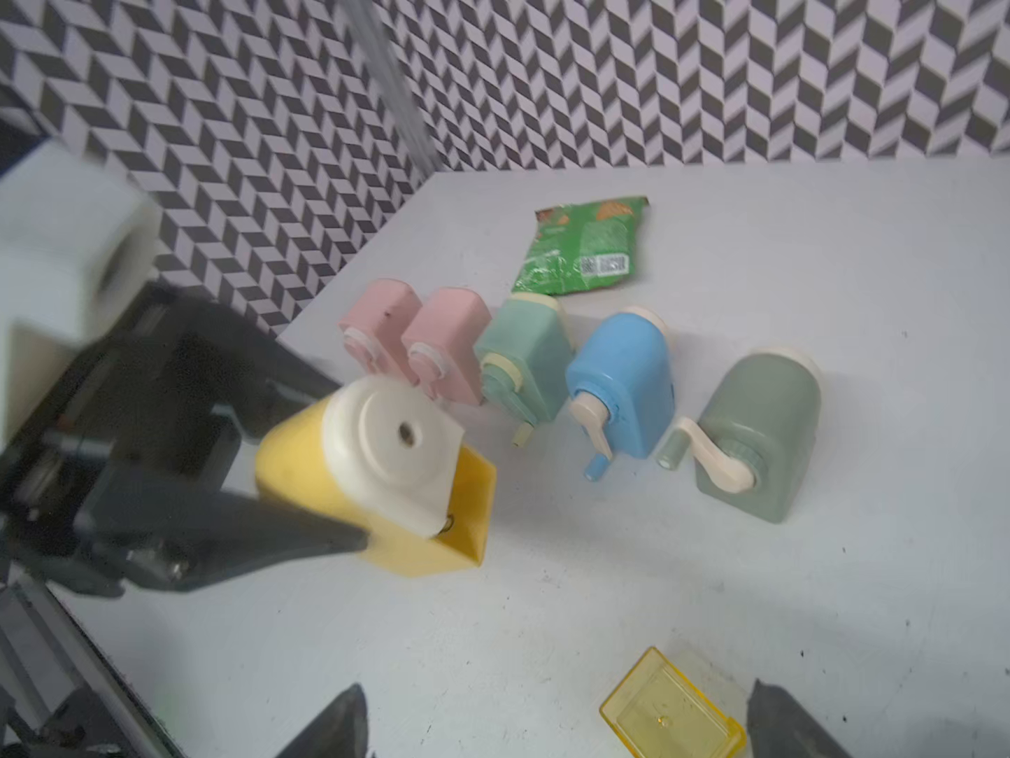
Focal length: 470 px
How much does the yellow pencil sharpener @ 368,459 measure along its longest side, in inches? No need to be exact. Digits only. 4
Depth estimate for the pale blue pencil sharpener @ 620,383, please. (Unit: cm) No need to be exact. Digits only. 30
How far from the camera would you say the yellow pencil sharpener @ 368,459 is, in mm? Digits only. 161
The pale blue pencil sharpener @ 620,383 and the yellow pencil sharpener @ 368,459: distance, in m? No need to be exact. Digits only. 0.18
